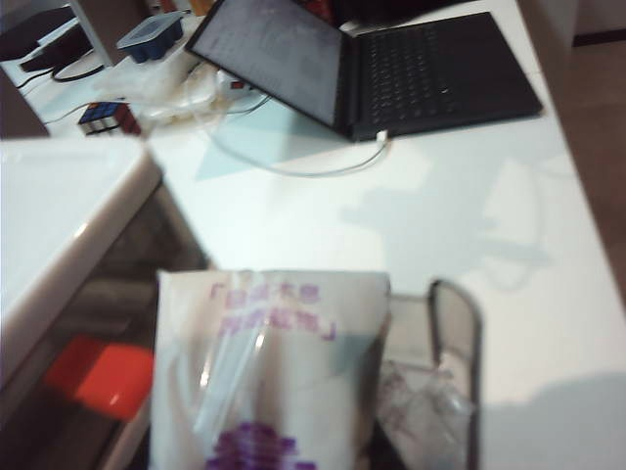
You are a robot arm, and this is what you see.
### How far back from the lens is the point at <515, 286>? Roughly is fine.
about 37 cm

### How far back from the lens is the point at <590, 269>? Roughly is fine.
about 36 cm

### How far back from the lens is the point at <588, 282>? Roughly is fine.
about 35 cm

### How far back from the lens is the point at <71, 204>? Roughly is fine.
about 13 cm

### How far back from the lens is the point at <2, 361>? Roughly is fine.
about 11 cm

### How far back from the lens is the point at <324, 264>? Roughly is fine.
about 43 cm

